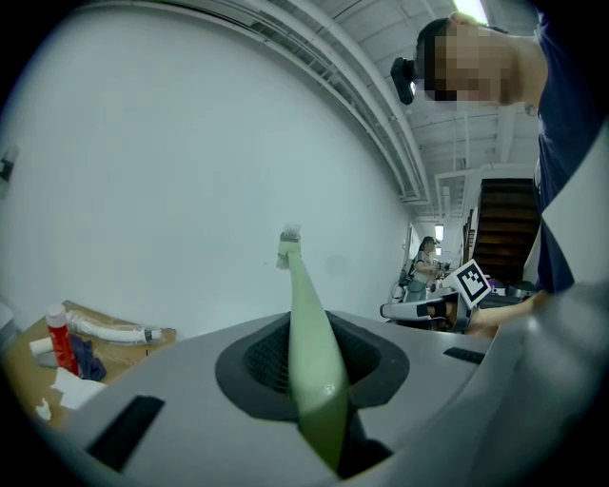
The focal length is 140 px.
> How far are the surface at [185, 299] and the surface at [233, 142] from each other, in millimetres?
763 millimetres
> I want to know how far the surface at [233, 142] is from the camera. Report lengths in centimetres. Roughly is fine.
58 centimetres
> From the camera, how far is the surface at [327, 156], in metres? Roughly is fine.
1.00 metres
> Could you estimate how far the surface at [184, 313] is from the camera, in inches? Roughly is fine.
19 inches
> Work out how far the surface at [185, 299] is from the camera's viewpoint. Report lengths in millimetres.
491 millimetres
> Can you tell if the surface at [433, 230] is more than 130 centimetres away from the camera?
Yes
